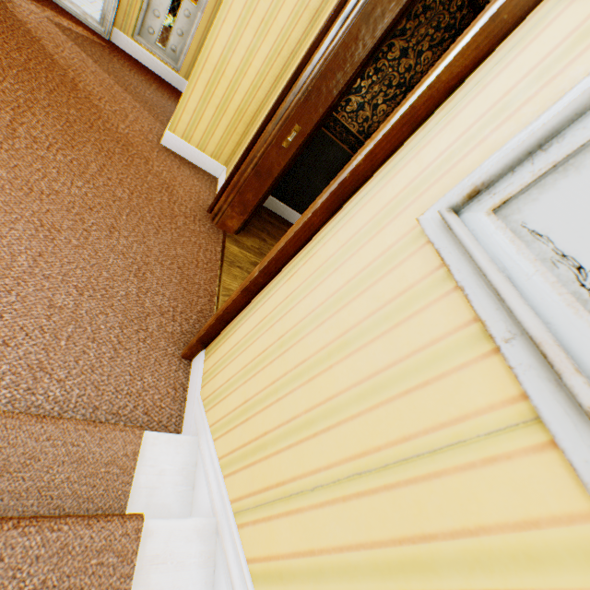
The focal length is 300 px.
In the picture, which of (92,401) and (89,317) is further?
(89,317)

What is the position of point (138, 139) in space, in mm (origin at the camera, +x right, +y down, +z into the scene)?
(-1520, -1511, 2869)

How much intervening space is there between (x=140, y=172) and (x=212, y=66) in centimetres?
115

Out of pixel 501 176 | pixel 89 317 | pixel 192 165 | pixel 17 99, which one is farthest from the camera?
pixel 192 165

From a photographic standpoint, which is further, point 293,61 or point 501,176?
point 293,61

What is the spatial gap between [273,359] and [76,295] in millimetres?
1272

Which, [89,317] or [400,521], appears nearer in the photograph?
[400,521]

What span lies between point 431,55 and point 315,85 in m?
1.53

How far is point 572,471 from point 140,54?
17.6 feet

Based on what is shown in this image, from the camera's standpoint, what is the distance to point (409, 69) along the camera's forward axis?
2811 mm

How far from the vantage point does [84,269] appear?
5.80 ft

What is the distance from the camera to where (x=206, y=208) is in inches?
115

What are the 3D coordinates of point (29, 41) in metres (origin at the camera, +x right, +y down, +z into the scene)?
(-2.42, -2.31, 2.68)

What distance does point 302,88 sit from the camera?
6.88ft

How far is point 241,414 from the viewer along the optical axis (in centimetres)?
119

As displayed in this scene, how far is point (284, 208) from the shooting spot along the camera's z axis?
3.79 meters

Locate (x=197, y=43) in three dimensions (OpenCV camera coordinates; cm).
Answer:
(-126, -324, 381)

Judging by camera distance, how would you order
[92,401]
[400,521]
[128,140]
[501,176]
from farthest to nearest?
[128,140], [92,401], [501,176], [400,521]

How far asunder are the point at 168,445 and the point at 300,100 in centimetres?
232

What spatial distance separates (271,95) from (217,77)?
511mm

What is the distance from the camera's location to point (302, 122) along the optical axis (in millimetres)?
2230

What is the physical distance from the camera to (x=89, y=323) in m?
1.61

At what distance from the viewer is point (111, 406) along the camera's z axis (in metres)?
1.45
